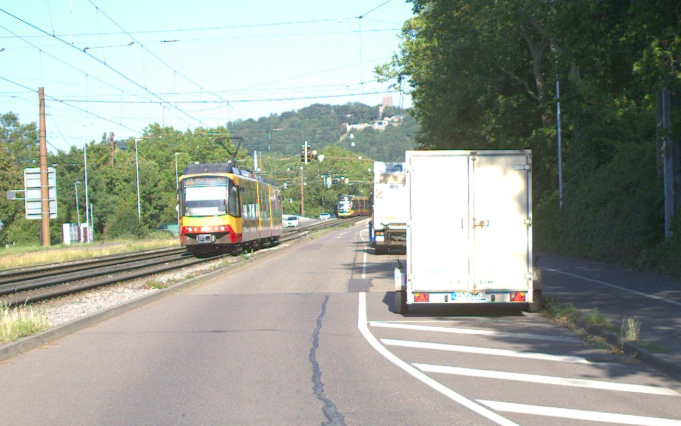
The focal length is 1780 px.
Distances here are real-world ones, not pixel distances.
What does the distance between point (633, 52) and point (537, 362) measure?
20828 mm

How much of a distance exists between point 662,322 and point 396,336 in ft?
11.1

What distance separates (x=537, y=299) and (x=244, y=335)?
5620 mm

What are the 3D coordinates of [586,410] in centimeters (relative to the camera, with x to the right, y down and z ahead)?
(196, 156, 1417)

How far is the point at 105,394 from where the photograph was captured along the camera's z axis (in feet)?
51.5

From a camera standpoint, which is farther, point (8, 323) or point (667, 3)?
point (667, 3)

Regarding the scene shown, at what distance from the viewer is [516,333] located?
2350 cm

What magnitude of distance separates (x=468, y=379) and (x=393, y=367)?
4.82 feet

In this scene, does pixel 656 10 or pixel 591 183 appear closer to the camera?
pixel 656 10

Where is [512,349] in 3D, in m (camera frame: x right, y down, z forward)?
(2.00, 1.57, 20.64)

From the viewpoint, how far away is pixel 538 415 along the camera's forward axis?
45.2 feet

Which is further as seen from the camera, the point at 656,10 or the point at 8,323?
the point at 656,10

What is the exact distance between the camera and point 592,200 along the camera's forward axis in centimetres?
5357

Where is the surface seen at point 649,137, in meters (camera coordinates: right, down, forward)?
(9.43, -2.29, 54.42)

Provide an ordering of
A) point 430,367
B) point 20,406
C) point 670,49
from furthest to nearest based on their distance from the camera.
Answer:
1. point 670,49
2. point 430,367
3. point 20,406

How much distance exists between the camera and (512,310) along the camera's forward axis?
92.3 feet

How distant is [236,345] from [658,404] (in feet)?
26.1

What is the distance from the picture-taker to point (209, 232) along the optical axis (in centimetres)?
7246

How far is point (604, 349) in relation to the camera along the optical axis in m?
20.4

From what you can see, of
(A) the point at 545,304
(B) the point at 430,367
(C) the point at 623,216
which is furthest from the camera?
(C) the point at 623,216

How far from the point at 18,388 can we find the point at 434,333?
8189 millimetres

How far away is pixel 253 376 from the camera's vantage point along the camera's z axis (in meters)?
17.3

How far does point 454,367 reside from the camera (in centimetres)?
1821
